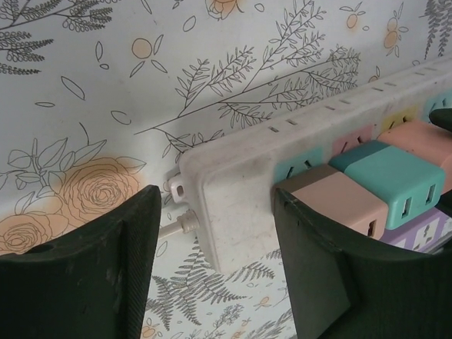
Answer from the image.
Suppose the plug near (409, 183) and the white power strip near (229, 174) trade spots. Would the plug near (409, 183) then be the one farther right in the image?
1. yes
2. no
-> 2
From the camera's view, does the plug near (409, 183) add to the count of things on the gripper's left side?
1. yes
2. no
-> 2
